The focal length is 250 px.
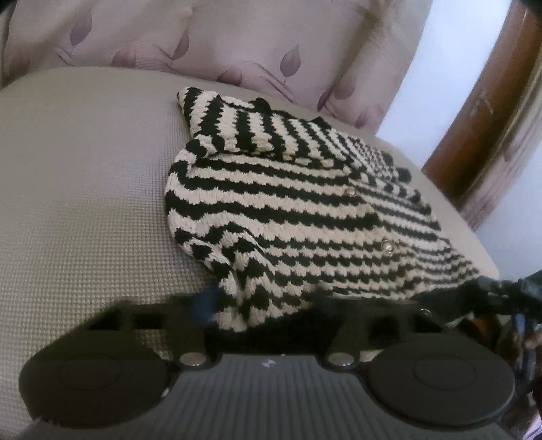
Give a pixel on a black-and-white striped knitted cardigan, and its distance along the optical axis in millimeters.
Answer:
[287,203], 253 millimeters

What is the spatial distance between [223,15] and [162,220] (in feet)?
1.550

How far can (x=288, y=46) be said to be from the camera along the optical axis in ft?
1.629

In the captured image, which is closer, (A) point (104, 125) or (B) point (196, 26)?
(A) point (104, 125)

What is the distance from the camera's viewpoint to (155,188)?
0.677 feet

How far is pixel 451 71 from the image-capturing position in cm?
63.1

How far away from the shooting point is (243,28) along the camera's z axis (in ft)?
1.397

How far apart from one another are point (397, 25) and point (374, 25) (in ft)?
0.345

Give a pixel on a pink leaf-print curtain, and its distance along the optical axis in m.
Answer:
[236, 40], 0.442 m

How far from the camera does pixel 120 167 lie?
0.207m

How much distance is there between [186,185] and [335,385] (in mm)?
202

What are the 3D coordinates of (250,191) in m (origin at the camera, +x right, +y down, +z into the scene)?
(-0.019, -0.033, 0.244)

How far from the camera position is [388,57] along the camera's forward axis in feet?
1.810

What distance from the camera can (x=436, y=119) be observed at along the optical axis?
792 millimetres

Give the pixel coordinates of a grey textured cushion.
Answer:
[85,185]

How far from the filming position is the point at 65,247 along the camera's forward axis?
134mm

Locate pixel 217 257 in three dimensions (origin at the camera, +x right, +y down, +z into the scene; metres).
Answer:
(-0.036, 0.022, 0.172)

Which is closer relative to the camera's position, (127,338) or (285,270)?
(127,338)

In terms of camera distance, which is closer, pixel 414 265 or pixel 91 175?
pixel 91 175
